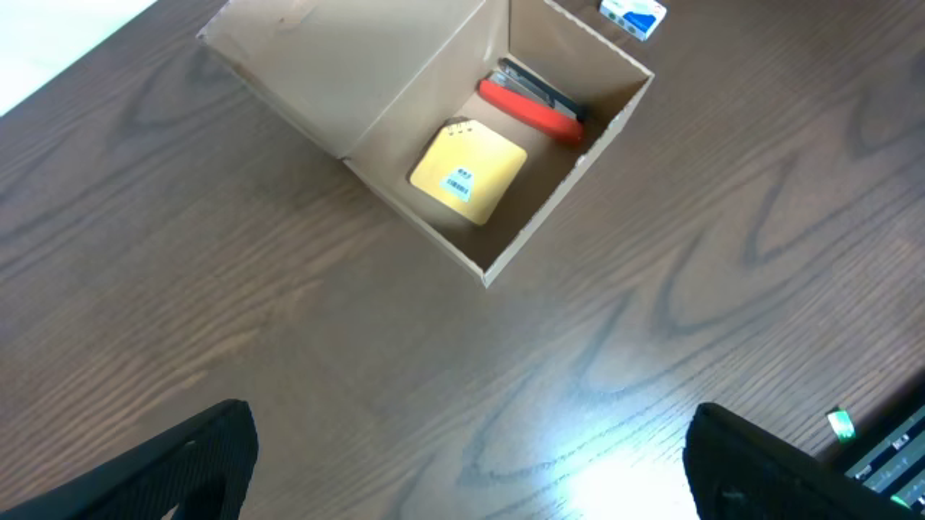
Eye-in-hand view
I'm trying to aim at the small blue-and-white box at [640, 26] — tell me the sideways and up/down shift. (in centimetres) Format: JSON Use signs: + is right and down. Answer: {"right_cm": 16.0, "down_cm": -7.7}
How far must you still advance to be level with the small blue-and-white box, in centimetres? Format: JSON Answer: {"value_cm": 41.0}
